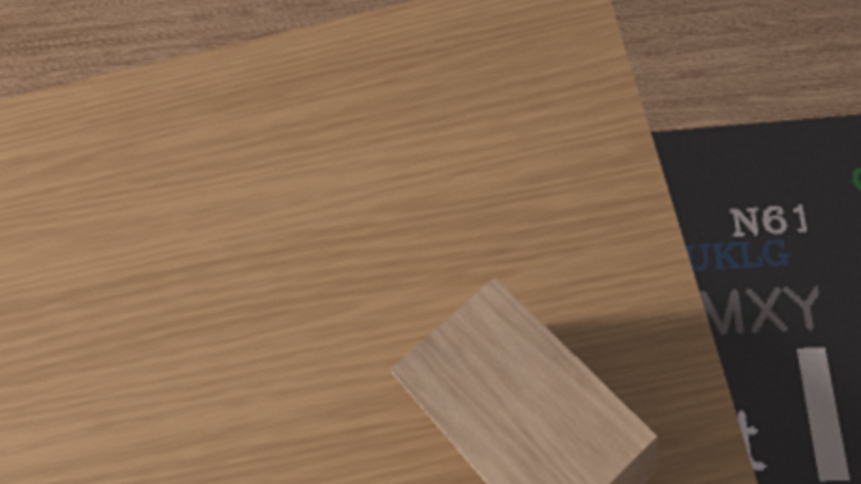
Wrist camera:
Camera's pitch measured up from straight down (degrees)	30
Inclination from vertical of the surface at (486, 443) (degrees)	90
